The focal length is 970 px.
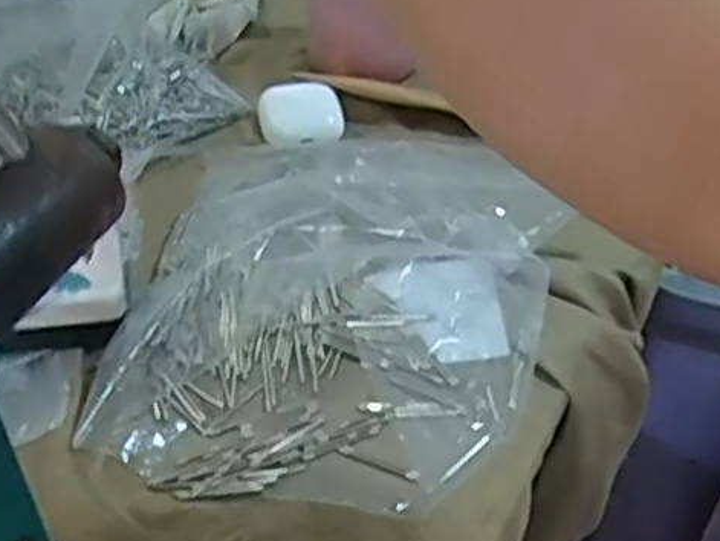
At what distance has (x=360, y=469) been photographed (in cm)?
42.0

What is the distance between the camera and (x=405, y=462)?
0.422m

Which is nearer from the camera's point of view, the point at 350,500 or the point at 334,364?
the point at 350,500

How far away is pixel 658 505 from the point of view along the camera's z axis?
28.82 inches

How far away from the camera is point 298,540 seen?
38.6 centimetres

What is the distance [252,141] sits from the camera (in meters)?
0.576

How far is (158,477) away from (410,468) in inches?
4.28

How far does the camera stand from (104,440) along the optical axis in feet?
1.380

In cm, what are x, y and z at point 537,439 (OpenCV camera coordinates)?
(7.9, 7.6, 43.9)

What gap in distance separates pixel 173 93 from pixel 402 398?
0.251 meters

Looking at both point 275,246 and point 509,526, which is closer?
point 509,526

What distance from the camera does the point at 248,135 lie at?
0.581 m

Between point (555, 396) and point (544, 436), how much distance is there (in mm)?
20

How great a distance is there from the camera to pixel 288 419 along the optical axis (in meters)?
0.438

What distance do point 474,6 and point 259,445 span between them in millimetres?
248

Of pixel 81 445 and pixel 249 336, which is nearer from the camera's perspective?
pixel 81 445

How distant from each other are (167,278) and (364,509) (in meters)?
0.160

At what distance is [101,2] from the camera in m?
0.574

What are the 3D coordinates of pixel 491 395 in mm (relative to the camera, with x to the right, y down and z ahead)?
(60, 57, 446)

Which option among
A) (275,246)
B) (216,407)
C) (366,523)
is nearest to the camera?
(366,523)

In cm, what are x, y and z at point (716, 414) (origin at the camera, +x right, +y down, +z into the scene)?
(23.1, 9.4, 64.3)

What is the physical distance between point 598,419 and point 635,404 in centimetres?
2.5

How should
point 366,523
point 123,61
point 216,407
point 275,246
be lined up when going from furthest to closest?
point 123,61 → point 275,246 → point 216,407 → point 366,523
